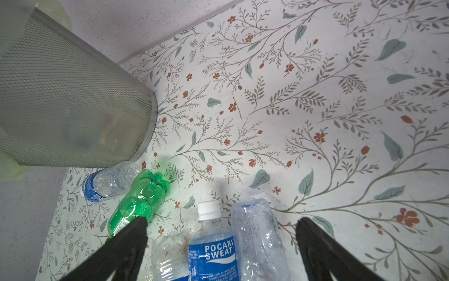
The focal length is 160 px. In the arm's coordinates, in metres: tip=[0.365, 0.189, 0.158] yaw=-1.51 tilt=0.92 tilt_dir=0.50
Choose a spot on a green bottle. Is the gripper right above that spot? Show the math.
Green bottle: pixel (145, 195)
Spot straight below the gripper: (270, 212)
Offset right in the picture ≈ -0.208 m
Offset up in the picture ≈ 0.018 m
Picture right, in the arm's axes = (cos(yaw), sin(yaw)) = (cos(-1.51), sin(-1.51)) = (0.061, -0.998)
Picture up, in the arm's axes = (-sin(yaw), cos(yaw)) = (0.998, 0.061)
Move = offset right * picture right + offset up * picture up = -0.208 * (0.061, -0.998) + 0.018 * (0.998, 0.061) = (0.005, 0.209) m
Target = tip + move = (0.365, 0.189) + (0.005, 0.209) = (0.370, 0.398) m
Length of the move = sqrt(0.005^2 + 0.209^2) = 0.209 m
Lined up (within 0.02 m)? 0.209 >= 0.02, so no
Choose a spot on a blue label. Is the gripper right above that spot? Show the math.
Blue label: pixel (212, 262)
Spot straight below the gripper: (270, 212)
Offset right in the picture ≈ -0.060 m
Offset up in the picture ≈ -0.048 m
Picture right, in the arm's axes = (cos(yaw), sin(yaw)) = (cos(-1.51), sin(-1.51)) = (0.061, -0.998)
Picture up, in the arm's axes = (-sin(yaw), cos(yaw)) = (0.998, 0.061)
Move = offset right * picture right + offset up * picture up = -0.060 * (0.061, -0.998) + (-0.048) * (0.998, 0.061) = (-0.052, 0.057) m
Target = tip + move = (0.365, 0.189) + (-0.052, 0.057) = (0.313, 0.246) m
Length of the move = sqrt((-0.052)^2 + 0.057^2) = 0.077 m
Lined up (within 0.02 m)? 0.077 >= 0.02, so no
